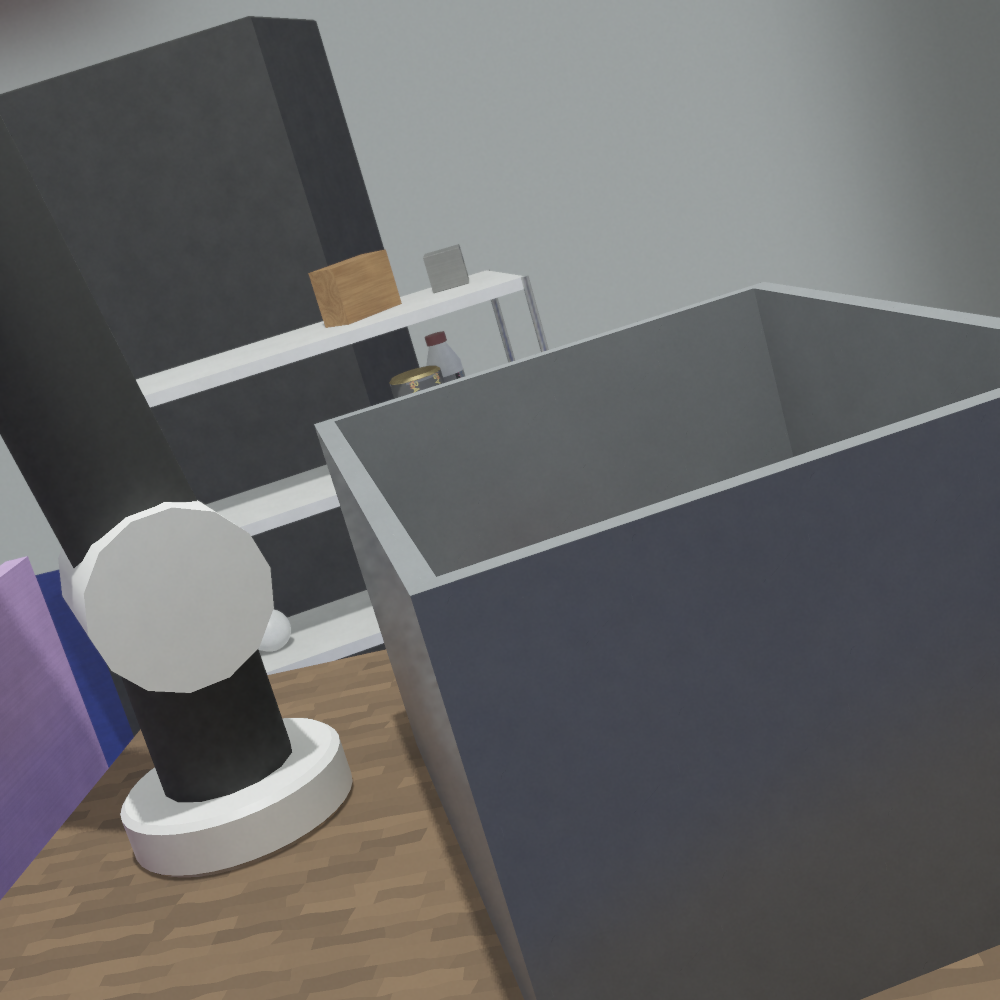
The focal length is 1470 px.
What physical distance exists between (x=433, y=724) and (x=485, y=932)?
0.129 m

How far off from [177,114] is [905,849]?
7.838ft

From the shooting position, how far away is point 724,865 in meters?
0.563

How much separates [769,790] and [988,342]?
0.780 feet

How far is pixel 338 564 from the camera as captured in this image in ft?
9.537

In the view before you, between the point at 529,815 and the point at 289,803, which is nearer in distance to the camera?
the point at 529,815

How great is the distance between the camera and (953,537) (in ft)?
1.822

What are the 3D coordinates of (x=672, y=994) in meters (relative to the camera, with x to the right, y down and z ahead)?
(0.067, 0.192, 0.570)

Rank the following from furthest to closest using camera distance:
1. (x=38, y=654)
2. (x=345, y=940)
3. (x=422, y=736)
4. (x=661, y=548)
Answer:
(x=38, y=654) > (x=422, y=736) > (x=345, y=940) > (x=661, y=548)

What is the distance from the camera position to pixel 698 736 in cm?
55.0

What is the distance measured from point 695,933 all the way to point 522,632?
143mm

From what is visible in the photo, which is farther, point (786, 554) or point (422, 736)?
point (422, 736)

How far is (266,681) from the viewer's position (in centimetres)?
89.2

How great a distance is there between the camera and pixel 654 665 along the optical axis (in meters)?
0.540

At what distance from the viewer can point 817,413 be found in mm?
890

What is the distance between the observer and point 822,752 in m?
0.562

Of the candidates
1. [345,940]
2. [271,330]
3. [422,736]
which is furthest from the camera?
[271,330]

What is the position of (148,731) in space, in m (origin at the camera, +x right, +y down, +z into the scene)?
(-0.209, 0.137, 0.873)

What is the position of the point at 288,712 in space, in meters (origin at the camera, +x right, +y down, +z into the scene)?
(-0.154, 0.155, 1.074)

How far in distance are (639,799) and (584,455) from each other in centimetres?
40.2

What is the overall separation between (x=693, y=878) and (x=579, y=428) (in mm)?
408

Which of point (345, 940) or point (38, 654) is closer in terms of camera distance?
point (345, 940)

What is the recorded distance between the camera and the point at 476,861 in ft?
2.201
